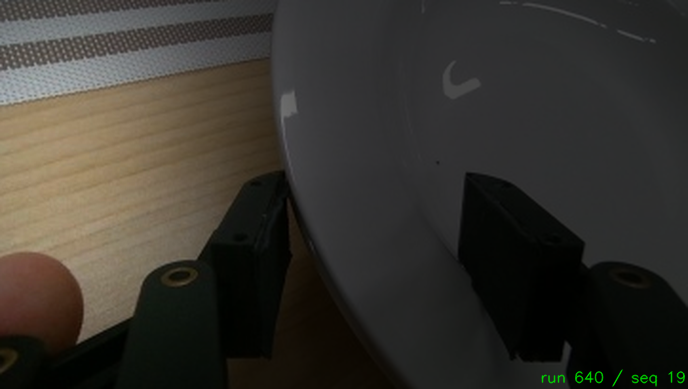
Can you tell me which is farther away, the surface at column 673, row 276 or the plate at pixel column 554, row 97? The plate at pixel column 554, row 97 is deeper.
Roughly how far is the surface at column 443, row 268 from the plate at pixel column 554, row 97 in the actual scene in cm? Just about 12.3 centimetres.
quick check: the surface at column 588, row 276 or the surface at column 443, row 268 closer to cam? The surface at column 588, row 276, it seems.
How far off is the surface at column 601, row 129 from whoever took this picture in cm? Depth: 17.4 centimetres.
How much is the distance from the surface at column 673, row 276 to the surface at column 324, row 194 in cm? My estimate is 13.9 centimetres.
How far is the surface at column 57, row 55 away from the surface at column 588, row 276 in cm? 17.1 centimetres
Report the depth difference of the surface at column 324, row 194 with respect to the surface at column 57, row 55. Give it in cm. Estimated -5.3 centimetres.
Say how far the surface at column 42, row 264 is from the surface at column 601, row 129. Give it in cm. Best guess: 19.5 centimetres.
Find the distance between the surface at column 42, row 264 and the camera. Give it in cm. 6.9 centimetres or so.
